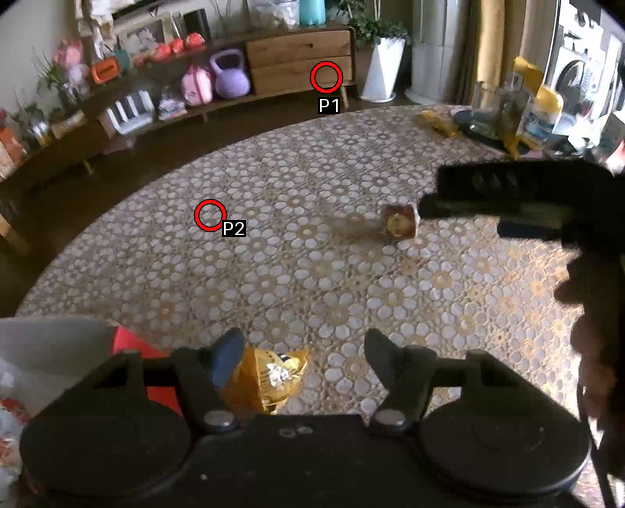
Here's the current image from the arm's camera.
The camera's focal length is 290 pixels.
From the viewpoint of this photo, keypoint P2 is 305 millimeters away.
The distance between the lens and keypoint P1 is 1232 millimeters.
